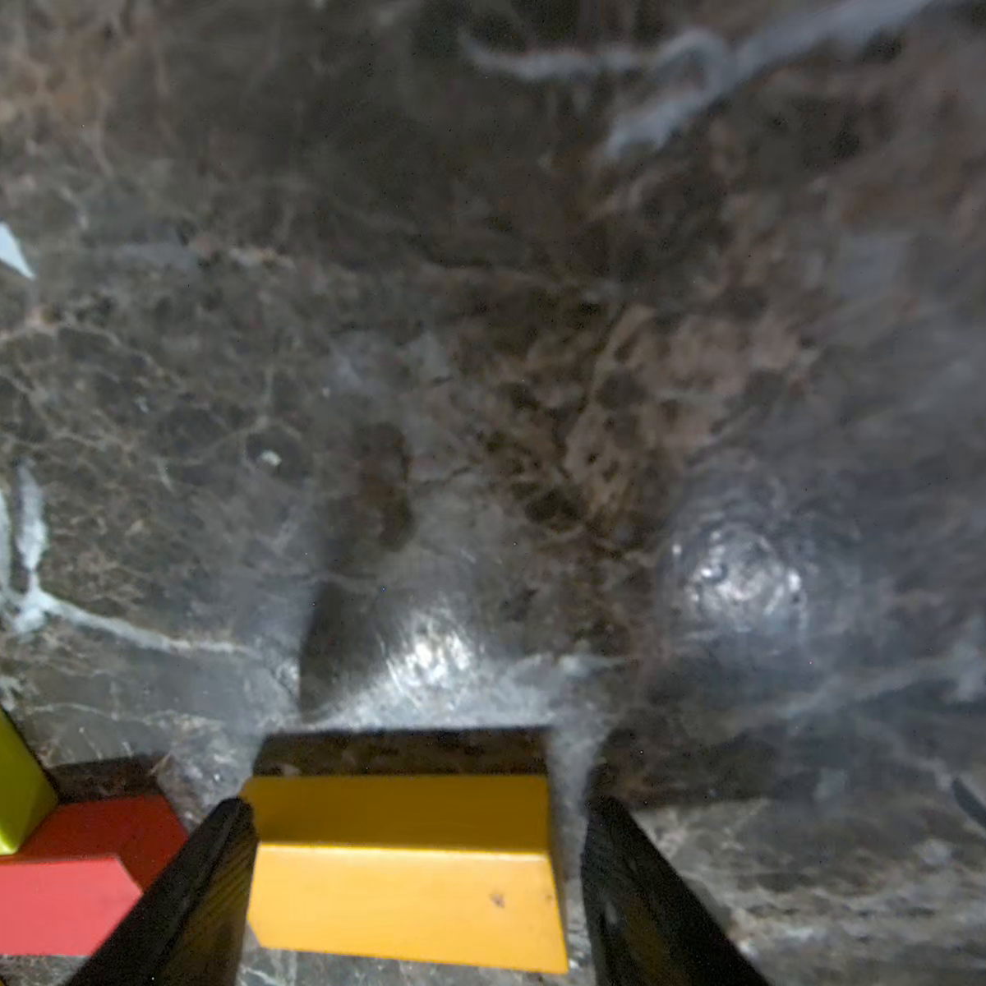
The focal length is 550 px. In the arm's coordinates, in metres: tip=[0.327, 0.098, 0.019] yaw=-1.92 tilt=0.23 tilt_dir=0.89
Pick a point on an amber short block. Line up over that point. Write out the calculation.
Amber short block: at (400, 868)
Where the gripper would land: (416, 819)
Gap right in the image ≈ -0.001 m
Gap up in the image ≈ -0.004 m
Image right, in the arm's axes = (cos(yaw), sin(yaw)) = (cos(-1.92), sin(-1.92)) = (-0.342, -0.940)
Image up, in the arm's axes = (-sin(yaw), cos(yaw)) = (0.940, -0.342)
Move = gap right * image right + gap up * image up = -0.001 * (-0.342, -0.940) + (-0.004) * (0.940, -0.342) = (-0.003, 0.002) m
Goal = tip + move = (0.327, 0.098) + (-0.003, 0.002) = (0.324, 0.100) m
Distance to move = sqrt((-0.003)^2 + 0.002^2) = 0.004 m
Lined up already (within 0.02 m)? 0.004 < 0.02, so yes
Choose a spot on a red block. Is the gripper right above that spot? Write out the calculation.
Red block: at (39, 901)
Where the gripper would land: (416, 819)
Gap right in the image ≈ -0.082 m
Gap up in the image ≈ -0.038 m
Image right, in the arm's axes = (cos(yaw), sin(yaw)) = (cos(-1.92), sin(-1.92)) = (-0.342, -0.940)
Image up, in the arm's axes = (-sin(yaw), cos(yaw)) = (0.940, -0.342)
Move = gap right * image right + gap up * image up = -0.082 * (-0.342, -0.940) + (-0.038) * (0.940, -0.342) = (-0.008, 0.090) m
Goal = tip + move = (0.327, 0.098) + (-0.008, 0.090) = (0.319, 0.188) m
Distance to move = sqrt((-0.008)^2 + 0.090^2) = 0.090 m
Lined up (within 0.02 m)? 0.090 >= 0.02, so no
